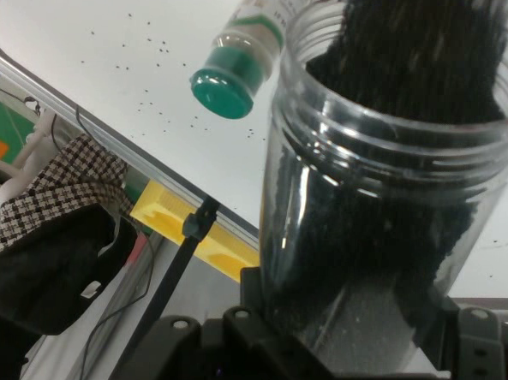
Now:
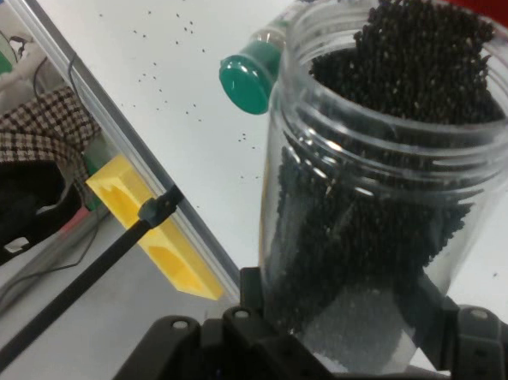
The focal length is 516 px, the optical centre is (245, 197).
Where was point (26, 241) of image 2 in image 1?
[98, 284]
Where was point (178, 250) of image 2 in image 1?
[234, 252]
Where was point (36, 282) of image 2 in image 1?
[121, 315]
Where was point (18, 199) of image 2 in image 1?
[77, 249]
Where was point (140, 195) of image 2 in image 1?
[181, 212]
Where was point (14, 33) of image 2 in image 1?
[26, 95]
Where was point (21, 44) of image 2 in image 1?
[36, 103]
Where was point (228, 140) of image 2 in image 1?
[238, 140]
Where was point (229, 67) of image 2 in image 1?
[199, 82]
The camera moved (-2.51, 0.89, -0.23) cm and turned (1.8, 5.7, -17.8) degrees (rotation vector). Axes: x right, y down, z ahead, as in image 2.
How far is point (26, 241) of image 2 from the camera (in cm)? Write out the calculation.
Same point in image 1: (98, 284)
Lens distortion: small
With the camera's turn undone = (98, 284) rotated by (-1.8, -5.7, 17.8) degrees = (17, 245)
Parallax in x = 17 - 26 = -9 px, too small to triangulate
Depth by eye: about 133.4 cm
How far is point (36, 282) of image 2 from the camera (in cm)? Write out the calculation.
Same point in image 1: (121, 315)
Lens distortion: small
With the camera's turn undone = (121, 315) rotated by (-1.8, -5.7, 17.8) degrees = (31, 283)
Parallax in x = 31 - 36 = -5 px, too small to triangulate
Depth by eye: about 223.0 cm
